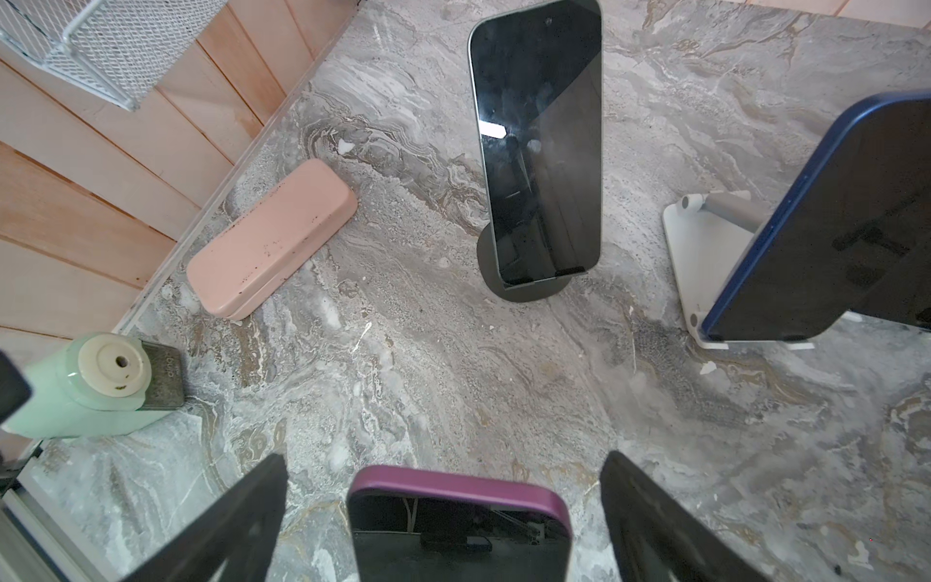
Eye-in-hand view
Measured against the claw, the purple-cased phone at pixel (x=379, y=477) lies left.
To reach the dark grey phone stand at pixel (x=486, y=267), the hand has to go right.
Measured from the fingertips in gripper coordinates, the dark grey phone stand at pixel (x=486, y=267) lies 0.042 m right, 0.031 m down and 0.204 m forward.
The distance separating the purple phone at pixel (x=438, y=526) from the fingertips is 0.023 m.
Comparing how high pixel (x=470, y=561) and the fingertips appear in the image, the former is lower.
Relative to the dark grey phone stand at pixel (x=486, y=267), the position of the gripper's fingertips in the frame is lower.
